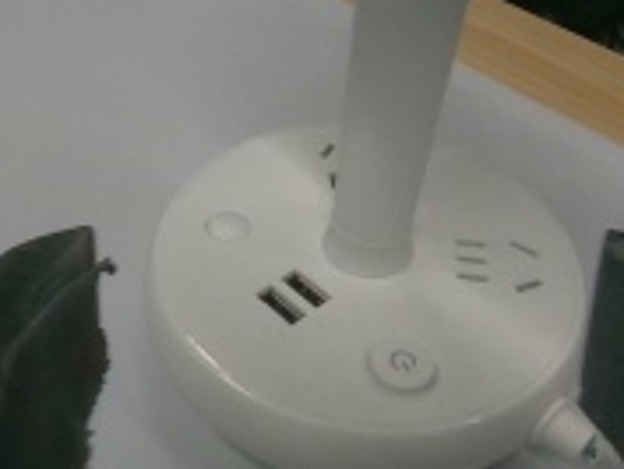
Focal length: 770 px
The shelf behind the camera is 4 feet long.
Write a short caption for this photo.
A round white base with a central stem, built-in power outlets and USB ports.
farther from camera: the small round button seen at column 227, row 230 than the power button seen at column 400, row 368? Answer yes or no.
yes
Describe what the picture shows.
A white device with a round base and an upright stem stands on a pale surface, with dark green gripper fingers at the left and right edges and a strip of light wood at the top right.
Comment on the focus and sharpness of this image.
The image is soft and slightly blurry, with little fine detail.
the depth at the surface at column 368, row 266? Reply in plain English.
It's roughly 0.194 m from the lens.
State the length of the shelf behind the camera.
The shelf behind the camera is 4 feet long.
